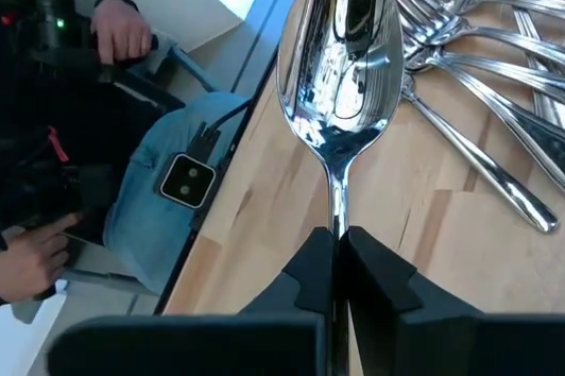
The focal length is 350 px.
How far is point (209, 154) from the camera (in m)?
0.35
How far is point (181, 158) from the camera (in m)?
0.33
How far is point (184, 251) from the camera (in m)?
0.35
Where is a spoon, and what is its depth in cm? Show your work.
Location: (341, 62)
Edges: (286, 116), (391, 116)
Size in the image = 391 - 286 = 105 px
Actual size ≈ 3.3 cm
Distance from the camera = focal length * actual size / size in the image = 350 * 3.3 / 105 = 11.0 cm
